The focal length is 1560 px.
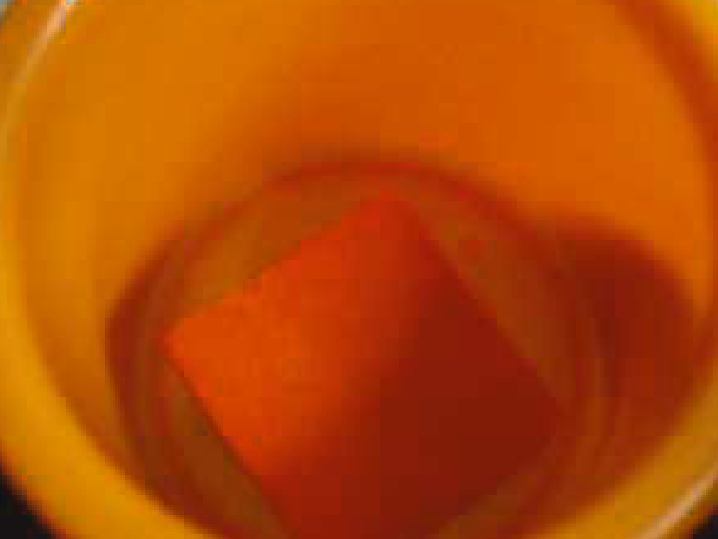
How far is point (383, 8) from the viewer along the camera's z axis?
4.76 inches

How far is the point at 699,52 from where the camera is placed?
105 millimetres

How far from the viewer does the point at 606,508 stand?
94 millimetres

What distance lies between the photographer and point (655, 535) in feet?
0.306

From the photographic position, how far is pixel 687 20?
0.105 m

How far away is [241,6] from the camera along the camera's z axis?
0.385 feet

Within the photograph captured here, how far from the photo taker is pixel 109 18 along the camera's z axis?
109mm
